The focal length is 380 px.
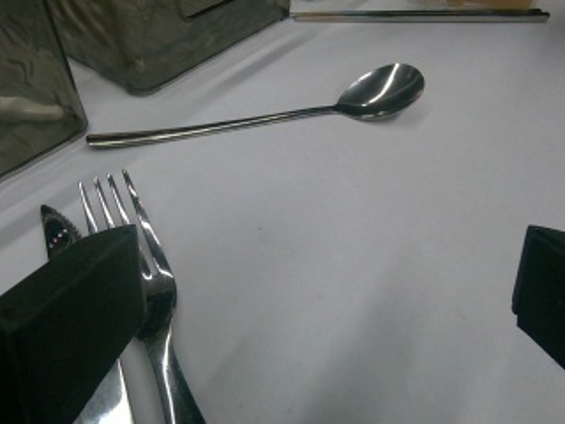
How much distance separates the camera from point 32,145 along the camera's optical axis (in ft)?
0.568

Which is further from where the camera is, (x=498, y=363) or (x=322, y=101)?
(x=322, y=101)

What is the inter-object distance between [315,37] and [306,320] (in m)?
0.215

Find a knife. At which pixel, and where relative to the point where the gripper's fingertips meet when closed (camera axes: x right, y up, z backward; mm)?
(57, 232), offset (-102, -1, -41)

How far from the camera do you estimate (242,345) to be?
135 mm

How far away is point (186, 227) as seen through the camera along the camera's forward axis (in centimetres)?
16.4

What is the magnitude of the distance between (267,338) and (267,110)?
0.430 feet

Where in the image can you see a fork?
(142, 257)

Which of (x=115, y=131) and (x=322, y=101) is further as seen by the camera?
(x=322, y=101)

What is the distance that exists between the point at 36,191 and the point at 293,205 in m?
0.112

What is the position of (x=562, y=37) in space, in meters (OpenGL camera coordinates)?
(0.243, 0.151, -0.323)

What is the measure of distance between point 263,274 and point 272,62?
0.513 ft

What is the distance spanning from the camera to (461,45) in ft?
0.971

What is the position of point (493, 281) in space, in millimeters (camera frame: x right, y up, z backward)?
(91, -30, -161)

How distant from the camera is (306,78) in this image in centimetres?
24.3

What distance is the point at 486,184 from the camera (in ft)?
0.652

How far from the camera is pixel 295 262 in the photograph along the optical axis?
0.519 feet

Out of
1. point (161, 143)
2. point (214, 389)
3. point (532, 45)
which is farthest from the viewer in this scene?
point (532, 45)

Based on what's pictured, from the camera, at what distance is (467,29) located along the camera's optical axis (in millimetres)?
315
